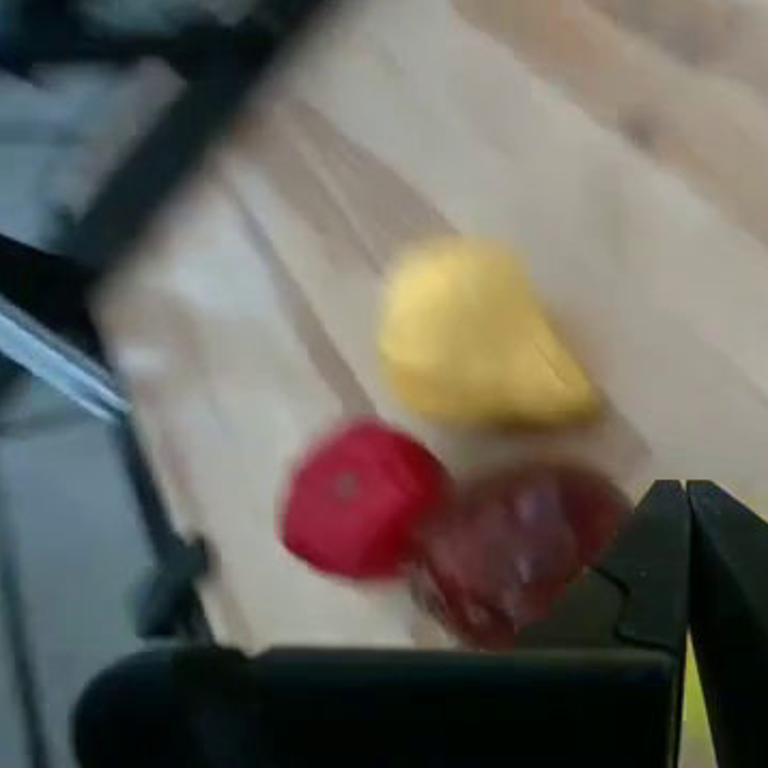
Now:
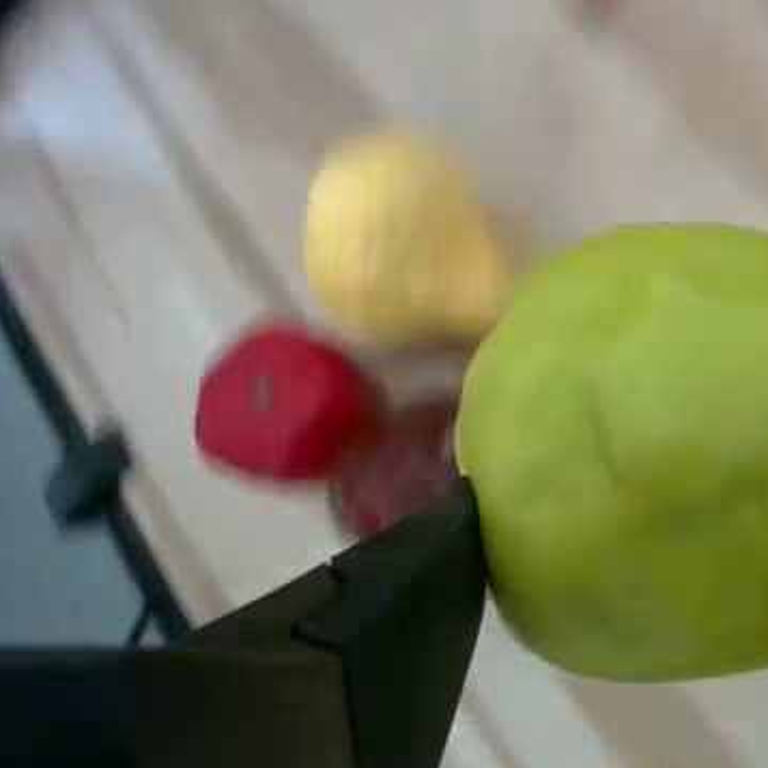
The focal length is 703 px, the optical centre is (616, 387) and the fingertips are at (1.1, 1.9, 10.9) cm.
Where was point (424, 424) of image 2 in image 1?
[498, 492]
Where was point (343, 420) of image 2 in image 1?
[417, 502]
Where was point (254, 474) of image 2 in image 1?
[335, 565]
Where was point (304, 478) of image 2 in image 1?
[385, 567]
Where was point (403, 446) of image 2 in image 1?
[478, 514]
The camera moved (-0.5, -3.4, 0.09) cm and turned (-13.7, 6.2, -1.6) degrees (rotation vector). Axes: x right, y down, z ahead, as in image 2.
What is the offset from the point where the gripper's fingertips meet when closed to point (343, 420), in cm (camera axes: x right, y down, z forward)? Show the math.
Match in image 1: (417, 502)
Lens distortion: small
Corrected for the turn = (417, 502) rotated by (13.7, -6.2, 1.6) degrees = (333, 327)
Shift in y = 327 - 420 = -93 px
Pixels from centre = 327 - 387 = -60 px
Depth = (focal length * move down - pixels from centre * move ahead) / shift = (703 * (-3.4) - (-60) * 0.09) / (-93) = (-2390.2 - (-5.4)) / (-93) = -2384.8 / (-93) = 25.6 cm
Right of the camera = (x - centre x) * depth / focal length = (343 - 616) * 25.6 / 703 = -9.9 cm
Down from the camera = (y - centre y) * depth / focal length = (420 - 387) * 25.6 / 703 = 1.2 cm
From the fingertips = (right, down, depth) - fingertips = (-9.9, 1.2, 25.6) - (1.1, 1.9, 10.9) = (-11.0, -0.7, 14.7) cm
Between the fingers? no
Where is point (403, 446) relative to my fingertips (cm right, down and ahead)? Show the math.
Match in image 1: (478, 514)
Lens distortion: small
Corrected for the turn = (478, 514) rotated by (13.7, -6.2, 1.6) degrees = (398, 340)
Shift in y = 340 - 446 = -106 px
Pixels from centre = 340 - 387 = -47 px
Depth = (focal length * move down - pixels from centre * move ahead) / shift = (703 * (-3.4) - (-47) * 0.09) / (-106) = (-2390.2 - (-4.23)) / (-106) = -2385.97 / (-106) = 22.5 cm
Right of the camera = (x - centre x) * depth / focal length = (403 - 616) * 22.5 / 703 = -6.8 cm
Down from the camera = (y - centre y) * depth / focal length = (446 - 387) * 22.5 / 703 = 1.9 cm
From the fingertips = (right, down, depth) - fingertips = (-6.8, 1.9, 22.5) - (1.1, 1.9, 10.9) = (-7.9, 0.0, 11.6) cm
Between the fingers? no
